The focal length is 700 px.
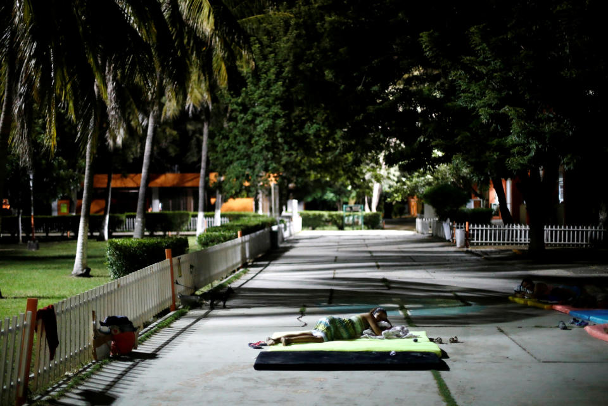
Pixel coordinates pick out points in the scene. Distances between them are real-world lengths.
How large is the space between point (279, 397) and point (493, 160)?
14503 millimetres

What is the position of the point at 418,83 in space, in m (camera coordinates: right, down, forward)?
(4.09, -4.25, 25.08)

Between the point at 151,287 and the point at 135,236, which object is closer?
the point at 151,287

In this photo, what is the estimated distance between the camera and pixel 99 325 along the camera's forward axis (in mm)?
8508

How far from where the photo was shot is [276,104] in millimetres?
29172

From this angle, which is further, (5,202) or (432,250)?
(5,202)

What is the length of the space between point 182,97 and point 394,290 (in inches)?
304

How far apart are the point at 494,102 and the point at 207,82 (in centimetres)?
1005

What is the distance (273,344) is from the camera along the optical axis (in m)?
9.02

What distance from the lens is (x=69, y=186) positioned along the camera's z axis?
40.2 m

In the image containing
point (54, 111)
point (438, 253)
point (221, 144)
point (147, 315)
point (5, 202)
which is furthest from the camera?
point (5, 202)

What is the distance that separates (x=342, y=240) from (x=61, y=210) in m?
20.4

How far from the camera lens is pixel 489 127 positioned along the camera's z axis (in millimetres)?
20516

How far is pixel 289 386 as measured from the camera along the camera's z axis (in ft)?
23.3

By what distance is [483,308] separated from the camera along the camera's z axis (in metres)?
12.7

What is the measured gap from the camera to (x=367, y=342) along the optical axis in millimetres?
8969

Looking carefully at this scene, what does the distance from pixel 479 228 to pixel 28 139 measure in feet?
67.2

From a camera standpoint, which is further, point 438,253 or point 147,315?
point 438,253

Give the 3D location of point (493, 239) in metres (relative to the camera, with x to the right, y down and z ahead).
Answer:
(8.40, 1.61, 31.19)

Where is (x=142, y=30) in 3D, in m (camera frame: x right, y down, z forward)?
(-3.33, -3.56, 14.52)

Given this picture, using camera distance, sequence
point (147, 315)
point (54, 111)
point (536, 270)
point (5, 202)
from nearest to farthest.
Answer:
point (147, 315)
point (54, 111)
point (536, 270)
point (5, 202)

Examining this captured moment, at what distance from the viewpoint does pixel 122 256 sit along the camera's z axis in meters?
14.7

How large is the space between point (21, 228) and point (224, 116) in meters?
13.1
